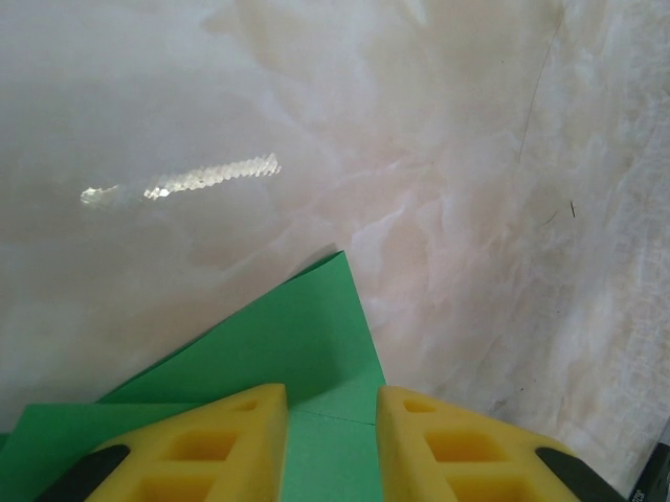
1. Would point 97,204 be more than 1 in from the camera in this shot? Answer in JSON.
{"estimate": true}
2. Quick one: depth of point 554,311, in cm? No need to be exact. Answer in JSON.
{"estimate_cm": 19}
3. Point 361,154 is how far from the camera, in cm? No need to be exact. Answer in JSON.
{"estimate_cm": 10}
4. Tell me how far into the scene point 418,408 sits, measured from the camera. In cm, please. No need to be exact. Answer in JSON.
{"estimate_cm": 8}
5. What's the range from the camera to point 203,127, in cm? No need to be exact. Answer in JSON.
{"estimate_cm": 8}
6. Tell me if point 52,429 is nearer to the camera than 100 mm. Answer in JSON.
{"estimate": true}
